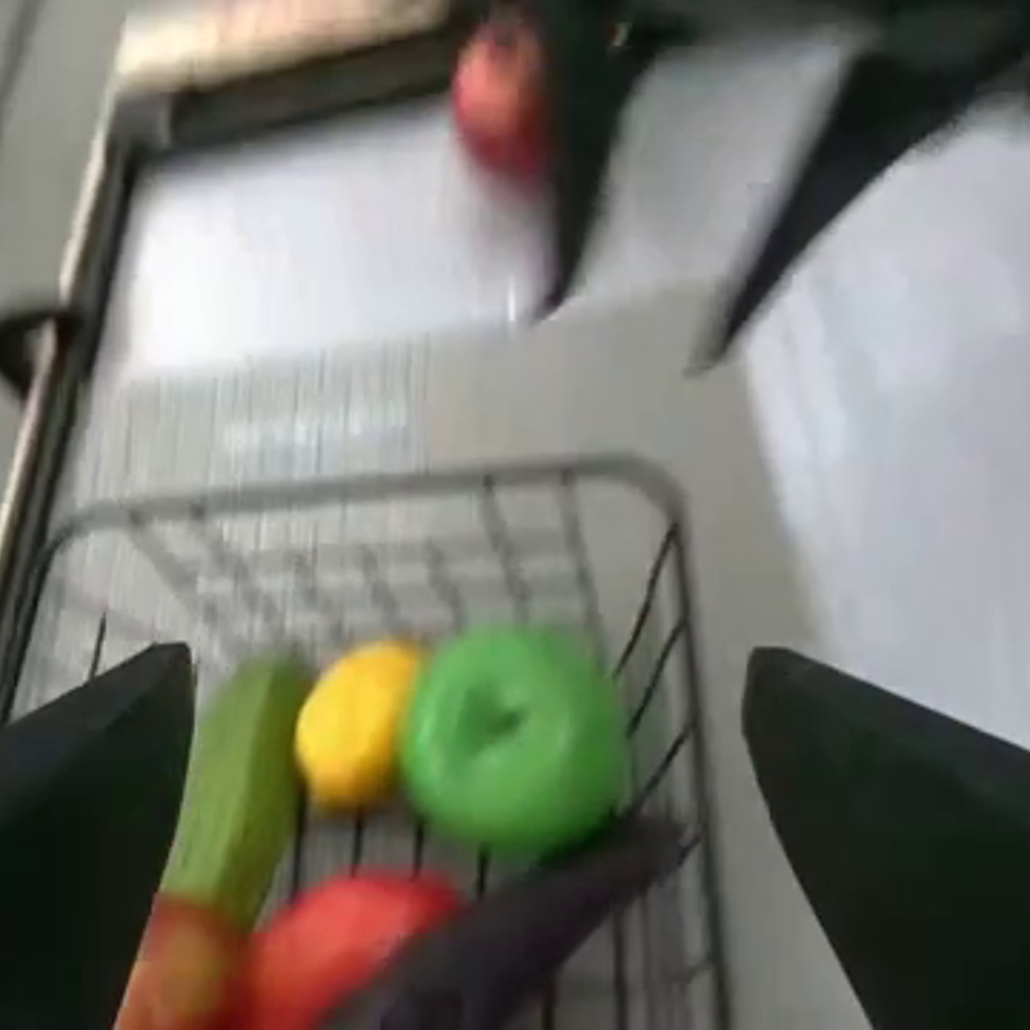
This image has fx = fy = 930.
Tell me if the green apple at column 510, row 742 would slide into a 4 cm opening without touching the sides. Write 1 for yes and 0 for no.
0

What's the depth to the red pepper at column 333, row 939?
29.5 cm

Can you tell me which is farther away, the dark eggplant or the red apple at column 499, row 104?
the red apple

